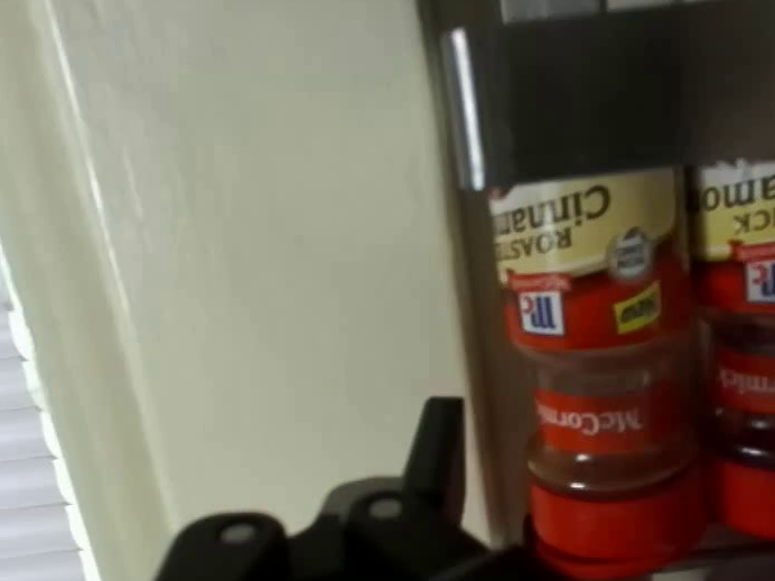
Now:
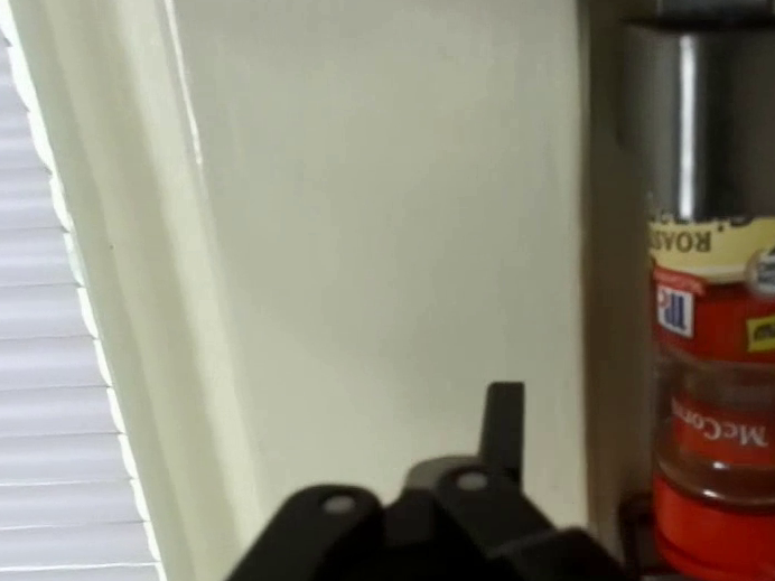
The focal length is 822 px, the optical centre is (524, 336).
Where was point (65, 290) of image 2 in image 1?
[15, 363]
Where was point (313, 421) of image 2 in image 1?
[226, 444]
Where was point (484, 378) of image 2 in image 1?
[382, 388]
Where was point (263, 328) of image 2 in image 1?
[172, 357]
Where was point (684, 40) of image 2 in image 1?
[456, 34]
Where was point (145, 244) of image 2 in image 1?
[92, 315]
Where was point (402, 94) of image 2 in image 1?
[277, 129]
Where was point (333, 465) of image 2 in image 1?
[250, 486]
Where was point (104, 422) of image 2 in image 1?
[59, 491]
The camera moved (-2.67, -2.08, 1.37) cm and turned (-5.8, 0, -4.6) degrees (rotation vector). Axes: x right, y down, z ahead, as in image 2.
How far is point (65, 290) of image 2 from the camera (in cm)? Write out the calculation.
Match in image 1: (15, 363)
Lens distortion: small
With the camera's turn undone = (15, 363) rotated by (5.8, 0, 4.6) degrees = (16, 239)
Disparity in y = 239 - 290 = -51 px
Pixels from centre = 239 - 336 = -97 px
Depth = (focal length × move down - pixels from centre × move ahead) / disparity = (822 × (-2.08) - (-97) × 1.37) / (-51) = (-1709.76 - (-132.89)) / (-51) = -1576.87 / (-51) = 30.9 cm
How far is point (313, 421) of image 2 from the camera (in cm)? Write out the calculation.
Match in image 1: (226, 444)
Lens distortion: small
With the camera's turn undone = (226, 444) rotated by (5.8, 0, 4.6) degrees = (224, 336)
Disparity in x = 224 - 313 = -89 px
Pixels from centre = 224 - 524 = -300 px
Depth = (focal length × move right - pixels from centre × move ahead) / disparity = (822 × (-2.67) - (-300) × 1.37) / (-89) = (-2194.74 - (-411)) / (-89) = -1783.74 / (-89) = 20.0 cm
